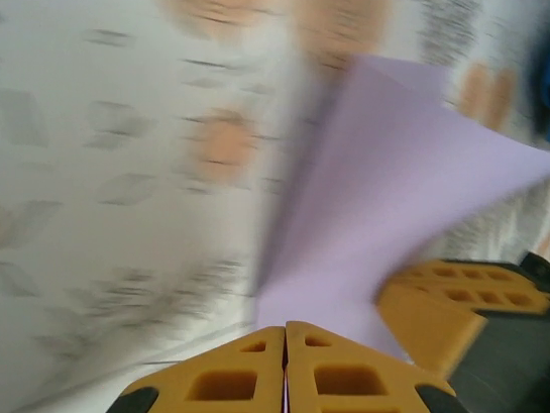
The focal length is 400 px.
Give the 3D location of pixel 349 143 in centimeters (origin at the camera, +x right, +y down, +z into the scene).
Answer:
(2.4, -2.0, 12.5)

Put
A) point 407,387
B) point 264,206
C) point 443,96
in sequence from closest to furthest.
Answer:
point 407,387, point 264,206, point 443,96

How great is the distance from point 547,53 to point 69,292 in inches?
11.65

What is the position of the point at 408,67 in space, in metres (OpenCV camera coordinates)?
(0.046, -0.048, 0.136)

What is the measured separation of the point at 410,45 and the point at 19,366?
13.9 centimetres

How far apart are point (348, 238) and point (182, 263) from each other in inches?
2.72

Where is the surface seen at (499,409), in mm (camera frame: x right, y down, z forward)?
(87, 79, 154)

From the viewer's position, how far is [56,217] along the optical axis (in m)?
0.070

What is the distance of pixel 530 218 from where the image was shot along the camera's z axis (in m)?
0.363

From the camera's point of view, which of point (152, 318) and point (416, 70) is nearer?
point (152, 318)

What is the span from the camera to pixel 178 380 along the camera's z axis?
0.220ft

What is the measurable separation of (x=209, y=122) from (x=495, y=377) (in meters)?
0.142

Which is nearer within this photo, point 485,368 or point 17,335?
point 17,335

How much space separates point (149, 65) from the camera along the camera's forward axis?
0.239ft

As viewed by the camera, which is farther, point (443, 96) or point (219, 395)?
point (443, 96)

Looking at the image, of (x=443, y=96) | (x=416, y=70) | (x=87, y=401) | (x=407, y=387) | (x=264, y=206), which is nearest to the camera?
(x=407, y=387)

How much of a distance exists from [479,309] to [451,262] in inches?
1.64

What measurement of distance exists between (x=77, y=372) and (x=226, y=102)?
6.5cm

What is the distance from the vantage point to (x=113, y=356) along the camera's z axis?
0.288ft

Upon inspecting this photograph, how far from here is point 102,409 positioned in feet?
0.296

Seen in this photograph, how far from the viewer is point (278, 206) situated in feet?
0.362

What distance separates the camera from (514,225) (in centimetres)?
32.5

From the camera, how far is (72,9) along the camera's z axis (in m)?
0.061
